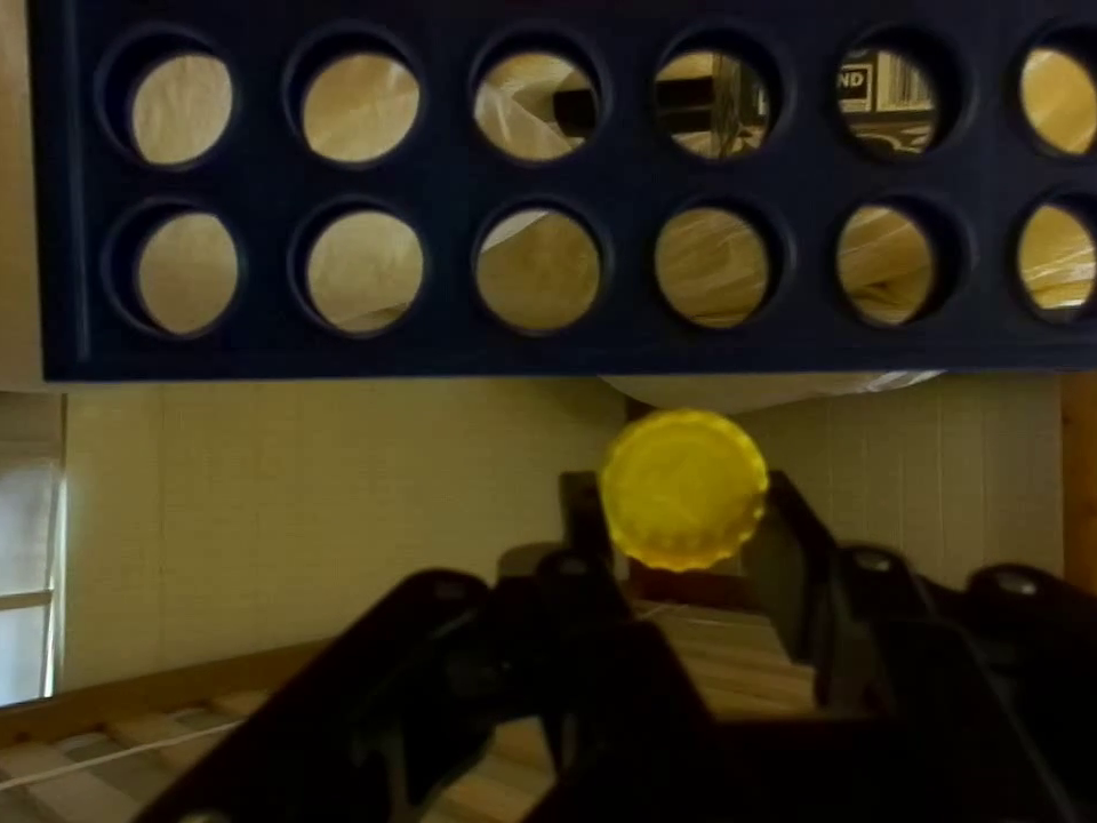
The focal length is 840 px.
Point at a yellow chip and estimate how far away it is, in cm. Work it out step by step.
Position in the image: (683, 478)
Edges: (601, 490), (766, 490)
Apparent size = 766 - 601 = 165 px
Real size: about 3.1 cm
Distance from the camera = focal length * real size / apparent size = 840 * 3.1 / 165 = 15.8 cm
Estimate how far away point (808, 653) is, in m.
0.14
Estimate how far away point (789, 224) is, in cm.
15.8
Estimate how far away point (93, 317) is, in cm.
15.5
